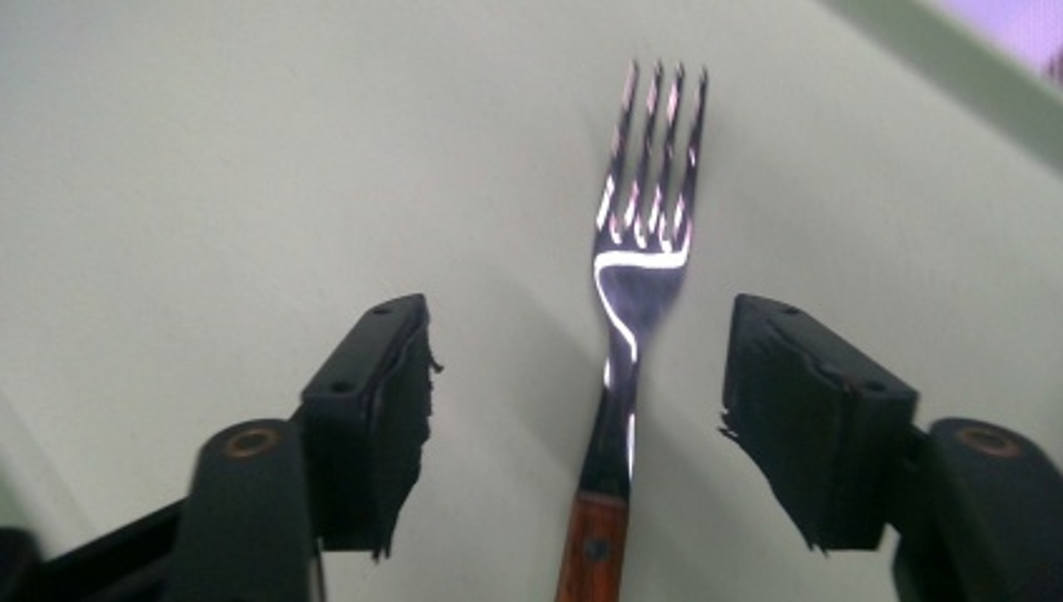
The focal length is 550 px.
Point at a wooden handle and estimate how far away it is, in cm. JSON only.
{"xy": [592, 565], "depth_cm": 13.0}
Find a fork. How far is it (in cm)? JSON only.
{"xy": [643, 232], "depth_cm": 14.8}
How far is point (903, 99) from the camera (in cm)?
14.6
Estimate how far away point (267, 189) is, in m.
0.162
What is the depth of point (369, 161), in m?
0.160
